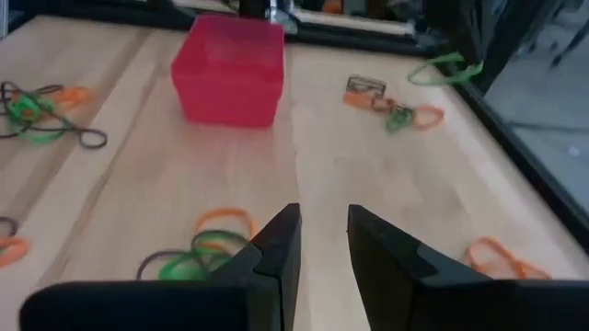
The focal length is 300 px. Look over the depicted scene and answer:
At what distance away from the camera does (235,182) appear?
31.3 cm

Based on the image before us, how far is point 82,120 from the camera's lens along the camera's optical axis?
34.2 cm

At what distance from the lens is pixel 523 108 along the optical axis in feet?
8.167

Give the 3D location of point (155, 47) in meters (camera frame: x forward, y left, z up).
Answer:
(0.489, 0.232, 0.198)

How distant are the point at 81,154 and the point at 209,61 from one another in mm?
239

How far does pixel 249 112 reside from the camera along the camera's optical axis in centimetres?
35.6

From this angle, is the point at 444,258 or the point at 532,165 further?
the point at 532,165

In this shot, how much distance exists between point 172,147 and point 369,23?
545mm

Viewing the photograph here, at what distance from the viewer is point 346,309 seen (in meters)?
0.238

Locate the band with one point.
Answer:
(446, 65)

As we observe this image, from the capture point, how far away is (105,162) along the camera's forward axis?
30.5cm

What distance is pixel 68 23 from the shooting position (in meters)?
0.500

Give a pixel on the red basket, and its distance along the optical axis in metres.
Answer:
(230, 69), 0.470 metres

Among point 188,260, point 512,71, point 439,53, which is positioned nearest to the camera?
point 188,260

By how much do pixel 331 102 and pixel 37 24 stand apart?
0.492 metres

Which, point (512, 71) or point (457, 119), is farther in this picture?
point (512, 71)

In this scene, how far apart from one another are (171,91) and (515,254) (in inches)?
17.74

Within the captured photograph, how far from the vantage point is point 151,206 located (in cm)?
27.7

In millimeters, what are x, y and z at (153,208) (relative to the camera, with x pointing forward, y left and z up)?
(276, 133, -38)
